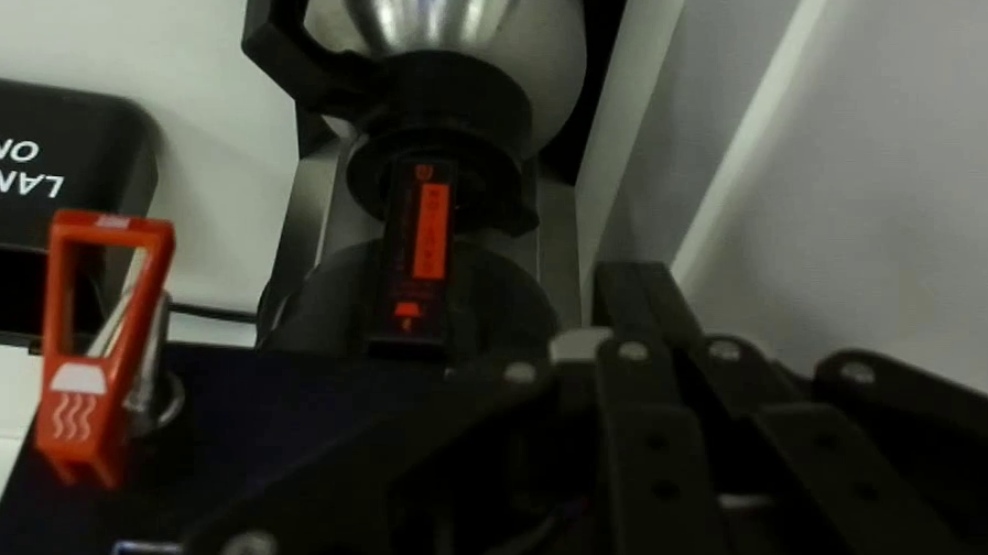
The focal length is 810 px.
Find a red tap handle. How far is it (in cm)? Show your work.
Position in the image: (86, 381)
Endpoints: (86, 468), (114, 215)
Apparent size = sqrt((114 - 86)^2 + (468 - 215)^2) = 255 px
Actual size ≈ 6.0 cm
Depth = focal length * actual size / apparent size = 810 * 6.0 / 255 = 19.1 cm
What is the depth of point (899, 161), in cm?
30.2
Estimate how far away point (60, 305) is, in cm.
19.1
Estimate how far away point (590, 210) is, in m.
0.719
